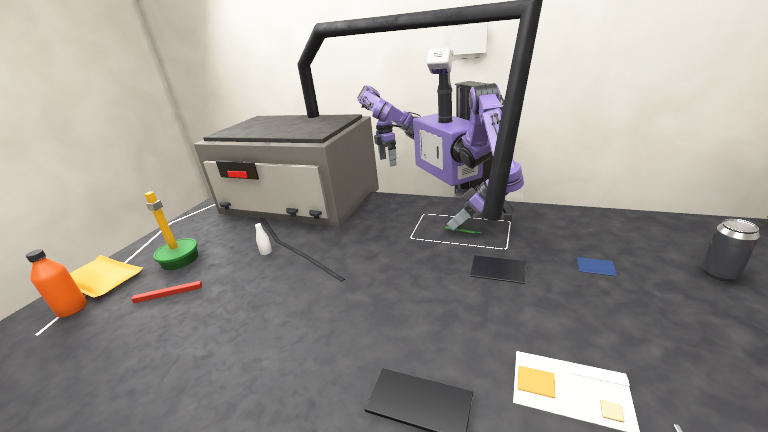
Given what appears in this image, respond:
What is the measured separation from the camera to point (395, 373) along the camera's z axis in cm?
66.0

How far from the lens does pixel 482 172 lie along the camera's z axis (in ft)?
5.27

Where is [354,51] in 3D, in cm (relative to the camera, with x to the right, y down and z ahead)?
(-16.9, -94.0, 203.8)

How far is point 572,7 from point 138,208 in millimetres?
2880

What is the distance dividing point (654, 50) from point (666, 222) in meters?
1.01

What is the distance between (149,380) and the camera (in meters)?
0.71

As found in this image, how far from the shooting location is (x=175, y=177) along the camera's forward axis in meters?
2.77

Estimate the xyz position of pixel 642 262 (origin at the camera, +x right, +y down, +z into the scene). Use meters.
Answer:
(0.636, 0.114, 0.878)

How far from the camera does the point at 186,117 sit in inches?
107.53

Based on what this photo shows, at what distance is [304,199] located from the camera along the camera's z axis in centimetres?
116.0

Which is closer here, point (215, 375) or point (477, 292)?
point (215, 375)

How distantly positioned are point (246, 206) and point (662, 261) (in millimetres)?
1247

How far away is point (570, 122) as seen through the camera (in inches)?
71.83

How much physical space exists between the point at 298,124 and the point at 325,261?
540 millimetres

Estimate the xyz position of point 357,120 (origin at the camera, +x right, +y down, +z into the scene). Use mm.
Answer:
(-95, -344, 1284)

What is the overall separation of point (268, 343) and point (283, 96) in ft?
6.38

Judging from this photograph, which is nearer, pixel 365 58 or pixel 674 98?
pixel 674 98

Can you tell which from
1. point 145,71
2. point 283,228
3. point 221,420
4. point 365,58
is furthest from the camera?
point 145,71

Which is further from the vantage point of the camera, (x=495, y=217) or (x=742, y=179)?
(x=742, y=179)

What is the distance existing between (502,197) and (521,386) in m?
0.39

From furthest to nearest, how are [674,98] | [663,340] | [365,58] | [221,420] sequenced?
[365,58] → [674,98] → [663,340] → [221,420]

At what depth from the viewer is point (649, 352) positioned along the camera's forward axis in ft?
2.15

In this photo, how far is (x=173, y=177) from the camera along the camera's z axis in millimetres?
2755
